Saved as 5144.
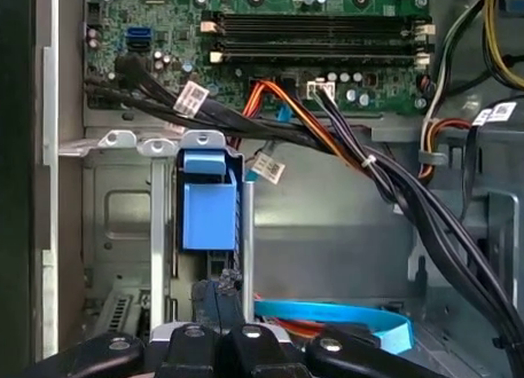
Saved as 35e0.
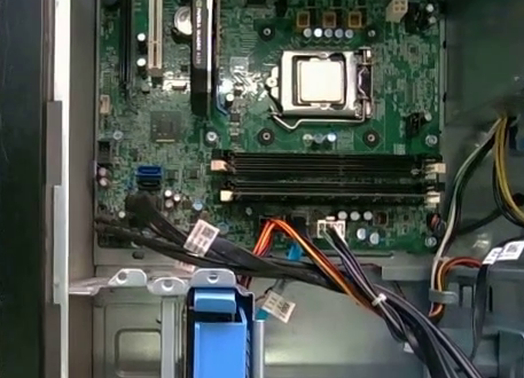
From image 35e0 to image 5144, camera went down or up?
Down.
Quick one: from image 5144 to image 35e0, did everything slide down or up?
Down.
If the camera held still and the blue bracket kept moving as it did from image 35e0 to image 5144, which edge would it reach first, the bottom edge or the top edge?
The top edge.
